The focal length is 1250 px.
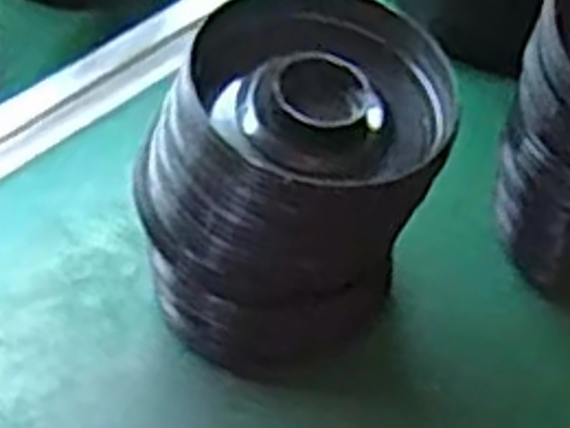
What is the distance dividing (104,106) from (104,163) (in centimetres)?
4.6

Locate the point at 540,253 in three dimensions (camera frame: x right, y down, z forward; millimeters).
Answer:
(144, 22, 701)

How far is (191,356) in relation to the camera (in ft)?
2.131

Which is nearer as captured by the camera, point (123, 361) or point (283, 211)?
point (283, 211)

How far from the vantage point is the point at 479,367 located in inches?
25.81

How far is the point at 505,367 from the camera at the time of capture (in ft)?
2.153

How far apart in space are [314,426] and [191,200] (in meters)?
0.139

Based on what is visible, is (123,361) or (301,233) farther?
(123,361)

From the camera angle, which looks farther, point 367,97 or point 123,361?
point 123,361

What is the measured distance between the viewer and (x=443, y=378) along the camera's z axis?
2.135 feet

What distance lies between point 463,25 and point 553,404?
25.8 centimetres

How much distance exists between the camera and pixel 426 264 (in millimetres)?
708

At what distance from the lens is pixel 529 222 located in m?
0.702

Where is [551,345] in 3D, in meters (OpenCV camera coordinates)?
(0.143, 0.071, 0.668)

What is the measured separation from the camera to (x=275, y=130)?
22.45 inches

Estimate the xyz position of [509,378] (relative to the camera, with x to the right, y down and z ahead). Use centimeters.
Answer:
(11.8, 8.6, 65.1)

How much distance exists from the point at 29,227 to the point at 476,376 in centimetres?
25.6

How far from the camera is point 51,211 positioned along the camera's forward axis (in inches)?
27.44

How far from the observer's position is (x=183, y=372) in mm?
643

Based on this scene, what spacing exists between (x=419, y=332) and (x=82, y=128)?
233mm

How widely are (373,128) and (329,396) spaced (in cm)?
15.3
